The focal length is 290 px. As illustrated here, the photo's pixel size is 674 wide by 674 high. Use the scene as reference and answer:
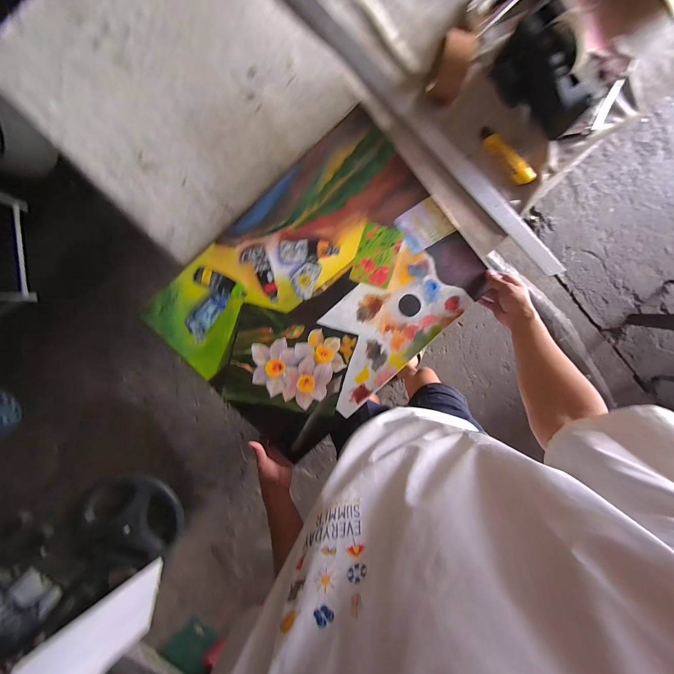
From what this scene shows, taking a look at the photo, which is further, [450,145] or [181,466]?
[181,466]

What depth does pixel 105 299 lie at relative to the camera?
1327mm

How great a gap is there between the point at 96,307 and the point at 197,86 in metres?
1.20

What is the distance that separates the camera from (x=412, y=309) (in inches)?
24.19

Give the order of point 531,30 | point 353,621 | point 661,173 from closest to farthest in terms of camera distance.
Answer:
1. point 353,621
2. point 531,30
3. point 661,173

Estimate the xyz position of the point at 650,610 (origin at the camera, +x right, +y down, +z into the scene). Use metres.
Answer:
(0.168, 0.147, 0.154)

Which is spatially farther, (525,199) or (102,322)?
(102,322)

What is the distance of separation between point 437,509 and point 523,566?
0.275 feet

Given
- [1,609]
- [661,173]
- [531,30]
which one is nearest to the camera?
[531,30]

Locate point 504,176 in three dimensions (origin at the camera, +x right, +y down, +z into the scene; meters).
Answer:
(0.352, -0.338, 0.600)

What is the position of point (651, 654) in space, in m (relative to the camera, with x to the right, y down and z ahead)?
(0.156, 0.158, 0.142)

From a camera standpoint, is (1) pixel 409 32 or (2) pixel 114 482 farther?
(2) pixel 114 482

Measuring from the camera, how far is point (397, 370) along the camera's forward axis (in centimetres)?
63.5

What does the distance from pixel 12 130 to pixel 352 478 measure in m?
1.60

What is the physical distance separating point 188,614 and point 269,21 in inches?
95.59

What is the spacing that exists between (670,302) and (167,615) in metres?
3.15

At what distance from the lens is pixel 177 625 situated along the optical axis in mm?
1545

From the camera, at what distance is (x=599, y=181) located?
1.39 metres

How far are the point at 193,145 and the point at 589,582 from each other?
0.77 metres

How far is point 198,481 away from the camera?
1.42 metres

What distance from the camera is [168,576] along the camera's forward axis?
149.1cm

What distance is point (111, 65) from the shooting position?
1.719 ft

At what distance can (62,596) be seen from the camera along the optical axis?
1212mm
